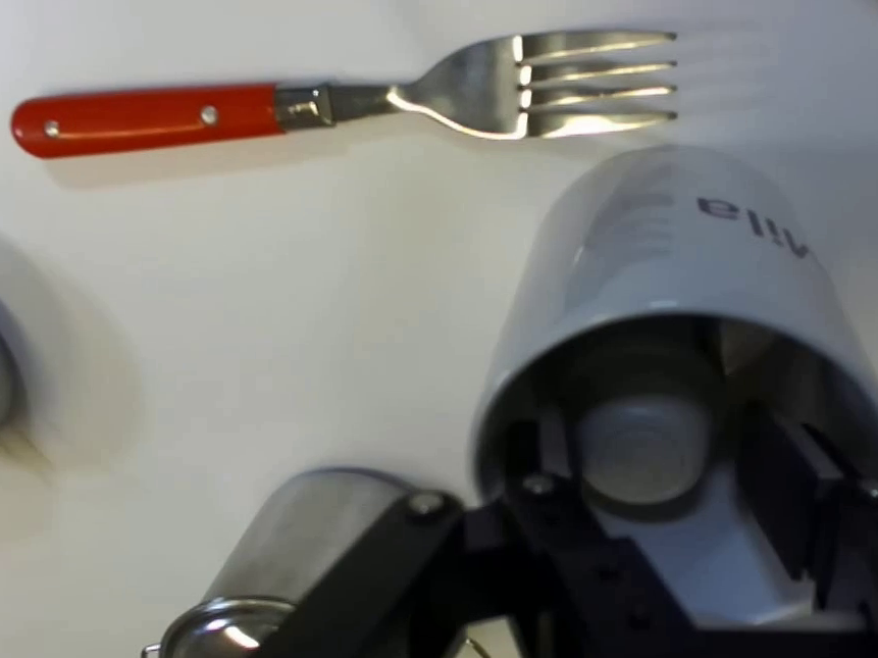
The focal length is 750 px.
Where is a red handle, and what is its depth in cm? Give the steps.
Pixel: (143, 118)
Endpoints: (143, 90), (149, 148)
Size in the image = √((149 − 143)² + (148 − 90)²) = 58 px
Real size ≈ 1.6 cm
Depth = focal length × real size ÷ size in the image = 750 × 1.6 ÷ 58 = 20.7 cm
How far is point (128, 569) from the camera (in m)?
0.34
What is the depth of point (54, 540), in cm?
33.4
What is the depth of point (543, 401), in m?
0.17
